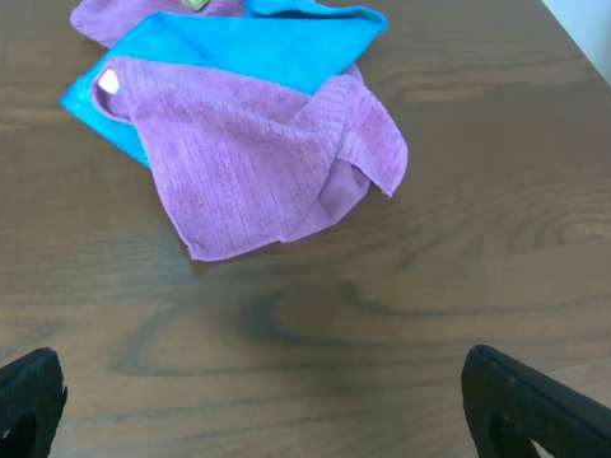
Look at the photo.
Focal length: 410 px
* **the small white tag lateral offset relative to the gripper:** Left by 5.2 inches
* **the blue cloth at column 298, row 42 offset from fingertips:** Right by 1.5 inches, up by 2.7 inches, forward by 13.8 inches
* **camera-to-small white tag distance:** 14.4 inches
* **wrist cam up-down from the gripper axis to the small white tag:** Up by 1.5 inches
